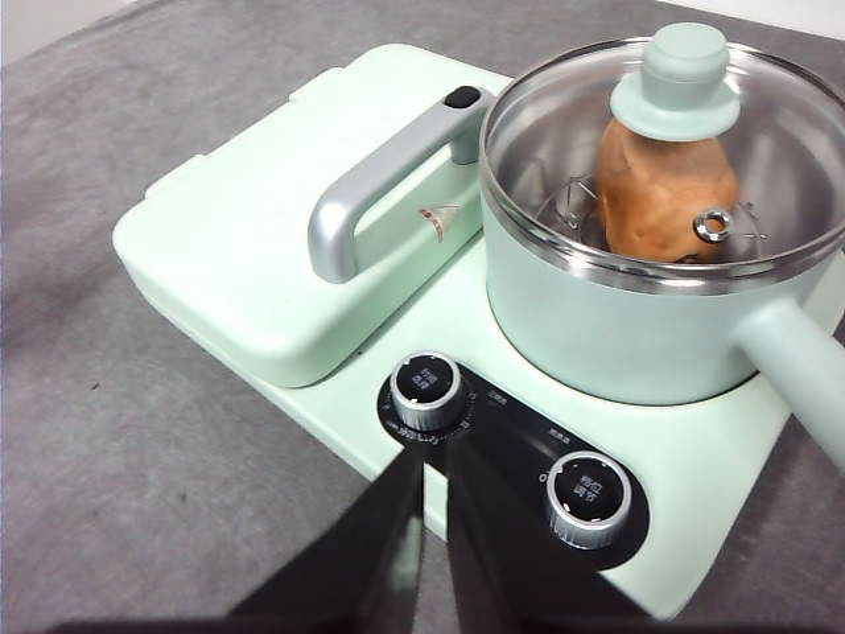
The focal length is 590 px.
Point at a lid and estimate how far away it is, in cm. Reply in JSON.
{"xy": [213, 247], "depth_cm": 32.3}
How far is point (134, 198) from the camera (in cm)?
50.4
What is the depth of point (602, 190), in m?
0.287
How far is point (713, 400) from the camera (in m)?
0.273
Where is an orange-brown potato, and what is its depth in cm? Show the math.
Position in the image: (655, 184)
Edges: (597, 183), (731, 208)
Size in pixels = sqrt((731 - 597)^2 + (208 - 183)^2) = 136 px
Physical size: about 6.2 cm
Distance = focal length * physical size / size in pixels = 590 * 6.2 / 136 = 26.9 cm
